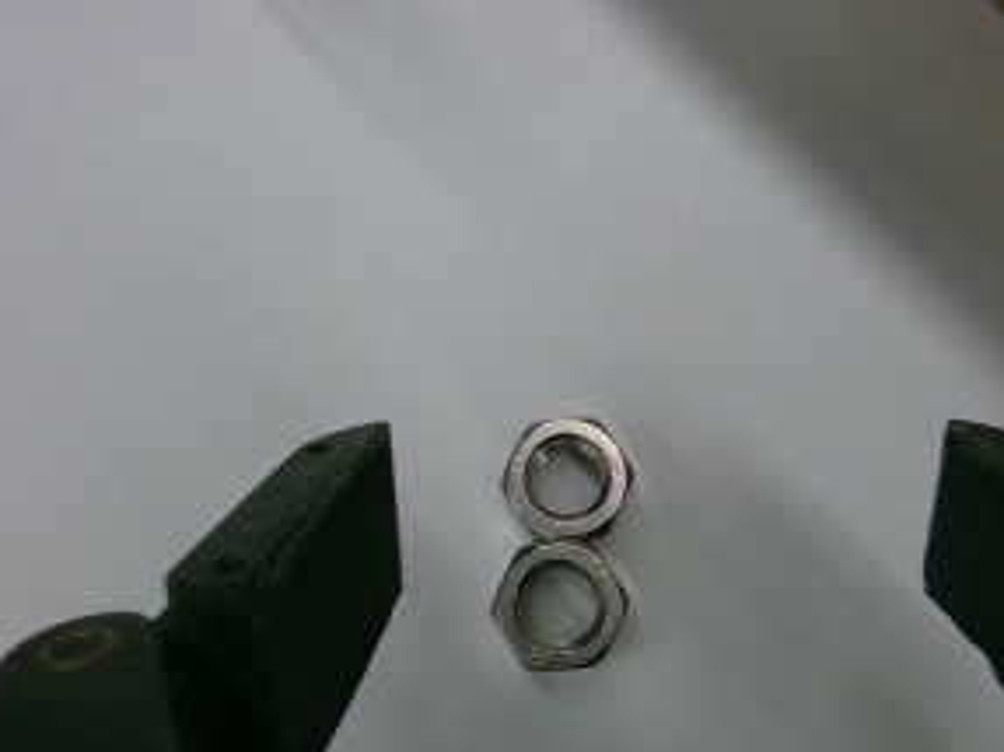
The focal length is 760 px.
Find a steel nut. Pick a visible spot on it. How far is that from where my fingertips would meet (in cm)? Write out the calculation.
Where the fingertips would meet: at (660, 463), depth ≈ 11.2 cm
Steel nut: at (547, 655), depth ≈ 12.5 cm
Ahead = object depth - fingertip depth = 12.5 - 11.2 = 1.3 cm
Right of the fingertips ≈ -1.8 cm
Down from the fingertips ≈ 3.2 cm
Distance = √(ahead² + right² + down²) = √(1.3² + (-1.8)² + 3.2²) = 3.9 cm
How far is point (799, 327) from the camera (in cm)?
14.7
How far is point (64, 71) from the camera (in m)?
0.163
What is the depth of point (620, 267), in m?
0.151
